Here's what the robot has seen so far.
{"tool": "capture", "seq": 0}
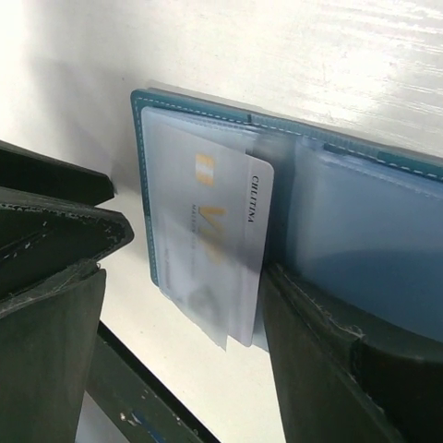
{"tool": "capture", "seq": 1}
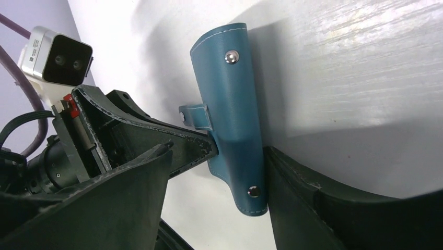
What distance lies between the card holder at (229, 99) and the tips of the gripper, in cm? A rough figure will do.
Around 4 centimeters.
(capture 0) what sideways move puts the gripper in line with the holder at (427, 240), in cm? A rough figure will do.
Right 6 centimeters.
